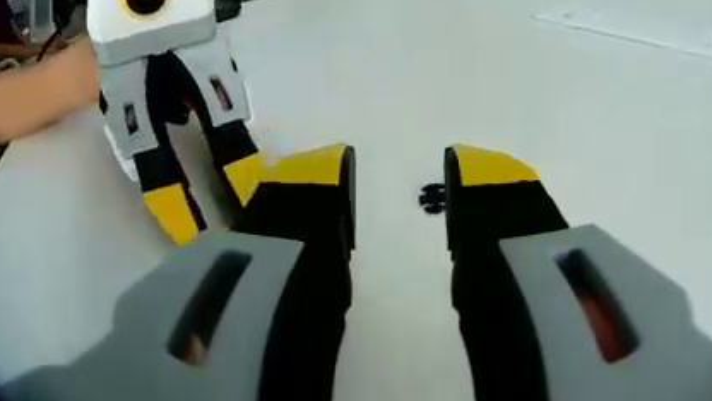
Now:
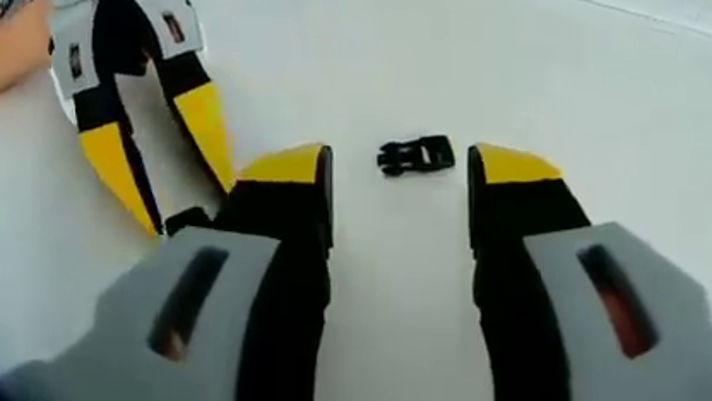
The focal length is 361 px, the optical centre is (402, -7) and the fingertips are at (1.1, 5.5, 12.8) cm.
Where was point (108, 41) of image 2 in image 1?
[158, 98]
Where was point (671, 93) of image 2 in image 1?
[688, 122]
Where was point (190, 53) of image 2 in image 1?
[238, 122]
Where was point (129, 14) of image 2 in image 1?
[177, 75]
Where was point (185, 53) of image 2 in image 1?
[233, 122]
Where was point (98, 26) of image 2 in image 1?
[149, 87]
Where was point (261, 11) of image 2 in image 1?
[295, 55]
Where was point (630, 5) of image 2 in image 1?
[649, 37]
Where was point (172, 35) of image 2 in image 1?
[219, 101]
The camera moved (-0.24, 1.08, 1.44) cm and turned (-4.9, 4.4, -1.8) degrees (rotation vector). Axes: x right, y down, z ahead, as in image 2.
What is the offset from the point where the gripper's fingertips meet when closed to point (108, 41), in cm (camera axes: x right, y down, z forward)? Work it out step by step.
In image 1: (158, 98)
Lens distortion: too large to triangulate
Depth ~ 14.4 cm
Right of the camera ~ -15.7 cm
Down from the camera ~ 2.6 cm
Offset = (right, down, depth) - fingertips = (-15.7, 2.6, 14.4) - (1.1, 5.5, 12.8) = (-16.8, -2.9, 1.6) cm
Is that point where the fingertips would close? no
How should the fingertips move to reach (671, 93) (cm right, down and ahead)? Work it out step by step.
In image 1: (688, 122)
Lens distortion: too large to triangulate
Depth ~ 16.6 cm
Right of the camera ~ 16.2 cm
Down from the camera ~ 6.0 cm
Offset = (right, down, depth) - fingertips = (16.2, 6.0, 16.6) - (1.1, 5.5, 12.8) = (15.1, 0.5, 3.8) cm
Is that point where the fingertips would close? no
